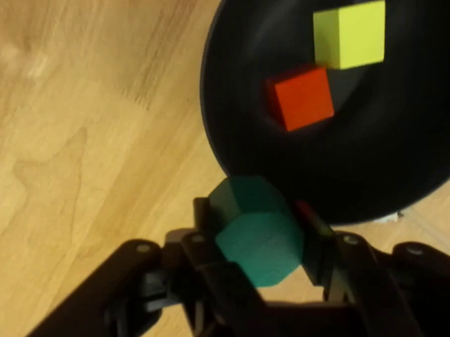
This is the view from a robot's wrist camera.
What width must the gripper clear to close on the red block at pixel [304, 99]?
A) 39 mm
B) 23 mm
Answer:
A) 39 mm
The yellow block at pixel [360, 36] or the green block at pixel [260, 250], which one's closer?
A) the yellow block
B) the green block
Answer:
B) the green block
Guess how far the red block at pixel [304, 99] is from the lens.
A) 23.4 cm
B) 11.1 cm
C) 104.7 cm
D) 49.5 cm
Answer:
A) 23.4 cm
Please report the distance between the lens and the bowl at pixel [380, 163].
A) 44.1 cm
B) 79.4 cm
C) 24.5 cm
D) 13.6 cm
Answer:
C) 24.5 cm
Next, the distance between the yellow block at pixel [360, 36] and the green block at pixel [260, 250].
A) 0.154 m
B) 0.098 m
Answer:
A) 0.154 m
